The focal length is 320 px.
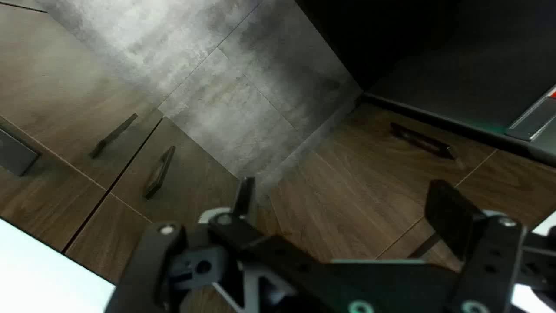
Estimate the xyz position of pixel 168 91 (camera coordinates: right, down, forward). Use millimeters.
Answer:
(-374, -223, 1065)

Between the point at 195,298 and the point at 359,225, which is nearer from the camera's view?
the point at 195,298

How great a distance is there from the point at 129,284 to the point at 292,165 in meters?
1.156

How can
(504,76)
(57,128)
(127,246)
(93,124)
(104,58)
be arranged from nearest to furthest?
(127,246) → (57,128) → (93,124) → (504,76) → (104,58)

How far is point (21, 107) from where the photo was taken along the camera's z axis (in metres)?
0.457

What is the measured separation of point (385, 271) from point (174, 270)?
0.204 ft

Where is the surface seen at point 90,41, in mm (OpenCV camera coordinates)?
(-580, -355, 974)

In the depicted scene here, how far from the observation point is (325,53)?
3.685ft

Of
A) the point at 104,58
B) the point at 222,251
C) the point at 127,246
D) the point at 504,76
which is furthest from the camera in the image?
the point at 104,58

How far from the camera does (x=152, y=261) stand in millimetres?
93

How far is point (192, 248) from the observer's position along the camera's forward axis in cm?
11.0

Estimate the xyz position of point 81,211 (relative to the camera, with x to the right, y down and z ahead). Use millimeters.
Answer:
(-246, 67, 394)

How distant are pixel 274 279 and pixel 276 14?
3.570ft

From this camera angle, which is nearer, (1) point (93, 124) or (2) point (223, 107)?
(1) point (93, 124)

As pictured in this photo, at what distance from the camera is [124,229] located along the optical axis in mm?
431

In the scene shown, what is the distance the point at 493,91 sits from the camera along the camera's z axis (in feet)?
2.184

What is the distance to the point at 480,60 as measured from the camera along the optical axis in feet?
2.490

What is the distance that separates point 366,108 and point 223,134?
0.529 m

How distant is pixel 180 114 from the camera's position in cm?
109.8

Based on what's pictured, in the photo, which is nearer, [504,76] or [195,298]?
[195,298]

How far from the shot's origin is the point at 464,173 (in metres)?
0.610

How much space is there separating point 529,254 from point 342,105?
1.127 metres

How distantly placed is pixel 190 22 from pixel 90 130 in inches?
23.14
